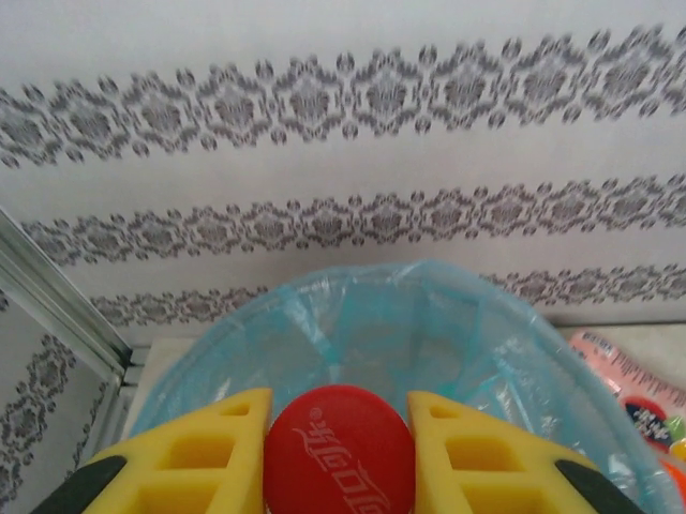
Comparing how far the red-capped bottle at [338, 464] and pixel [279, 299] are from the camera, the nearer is the red-capped bottle at [338, 464].
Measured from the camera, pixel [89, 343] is 0.551 m away.
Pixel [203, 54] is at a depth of 0.300 m.
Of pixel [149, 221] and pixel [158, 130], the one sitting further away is pixel [149, 221].
